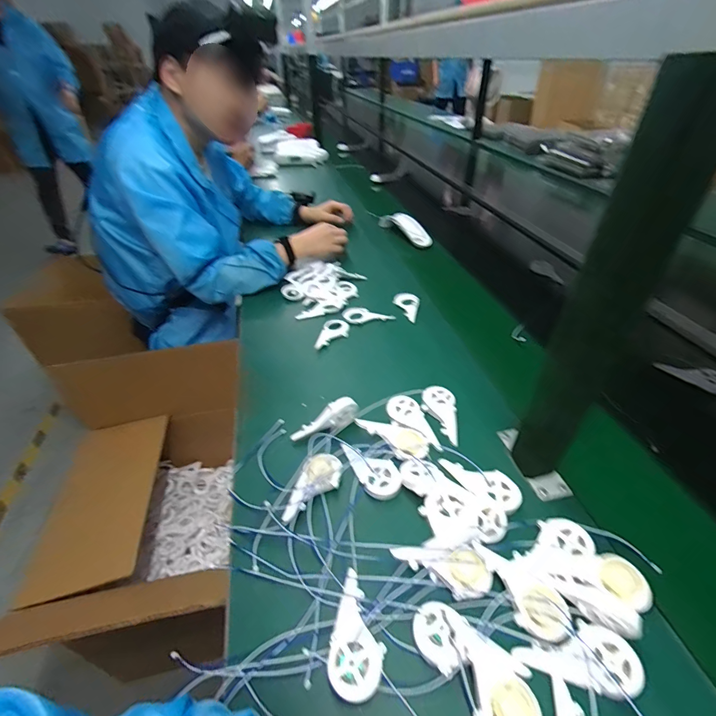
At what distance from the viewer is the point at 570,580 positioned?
0.35m

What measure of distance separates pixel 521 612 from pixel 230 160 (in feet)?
3.68

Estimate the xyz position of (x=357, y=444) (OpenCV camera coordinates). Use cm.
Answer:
(0.0, 11.0, 47.8)

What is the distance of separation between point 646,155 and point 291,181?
5.903 ft

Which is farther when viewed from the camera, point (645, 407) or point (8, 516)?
point (8, 516)

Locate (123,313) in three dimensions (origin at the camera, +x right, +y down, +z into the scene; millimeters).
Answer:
(-791, -151, 1276)

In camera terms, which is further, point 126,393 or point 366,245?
point 366,245

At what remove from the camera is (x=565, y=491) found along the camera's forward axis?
443 mm

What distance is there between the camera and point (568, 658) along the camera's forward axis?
12.39 inches

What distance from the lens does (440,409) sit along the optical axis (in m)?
0.53

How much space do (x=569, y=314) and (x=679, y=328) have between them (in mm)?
453

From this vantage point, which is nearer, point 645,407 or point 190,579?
point 190,579

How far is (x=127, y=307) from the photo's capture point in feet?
3.25

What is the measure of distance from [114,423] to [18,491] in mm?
782

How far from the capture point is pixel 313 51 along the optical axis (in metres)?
1.99

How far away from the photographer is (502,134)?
2.15 m

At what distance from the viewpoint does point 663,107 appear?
0.25 m

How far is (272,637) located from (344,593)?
0.234 ft

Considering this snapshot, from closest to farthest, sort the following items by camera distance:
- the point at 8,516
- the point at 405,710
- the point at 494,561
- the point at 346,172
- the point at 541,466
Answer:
the point at 405,710
the point at 494,561
the point at 541,466
the point at 8,516
the point at 346,172

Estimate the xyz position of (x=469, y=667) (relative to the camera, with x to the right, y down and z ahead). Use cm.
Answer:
(9.1, 25.2, 30.9)

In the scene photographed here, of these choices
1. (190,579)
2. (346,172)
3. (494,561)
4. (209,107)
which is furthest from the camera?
(346,172)

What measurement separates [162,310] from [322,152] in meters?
1.28

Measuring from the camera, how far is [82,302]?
4.014 ft
